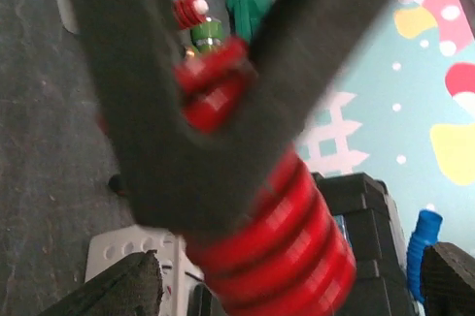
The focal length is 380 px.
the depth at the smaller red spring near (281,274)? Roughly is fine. 6 cm
